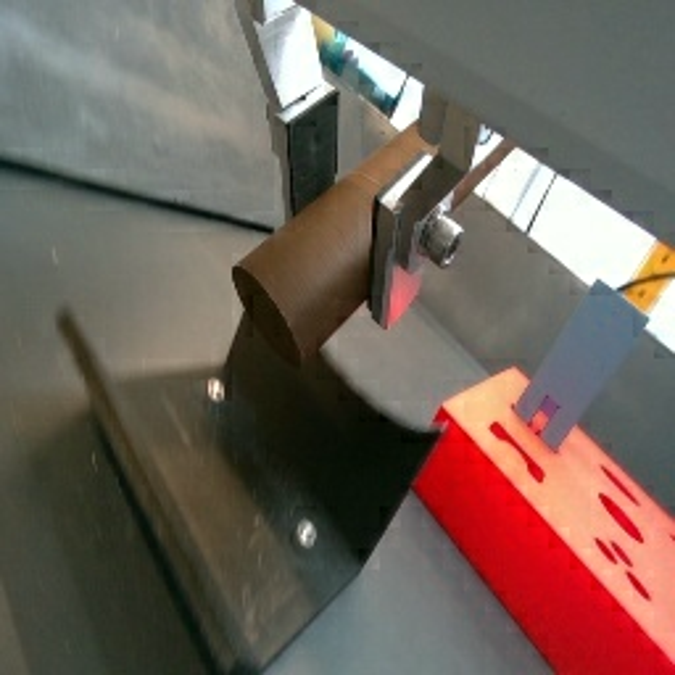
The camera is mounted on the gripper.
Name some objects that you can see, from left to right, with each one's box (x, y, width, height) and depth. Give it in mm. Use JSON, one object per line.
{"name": "black metal bracket", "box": [61, 314, 377, 361], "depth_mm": 201}
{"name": "red block", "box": [417, 369, 258, 306], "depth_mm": 228}
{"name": "gray rectangular key", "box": [514, 279, 135, 169], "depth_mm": 300}

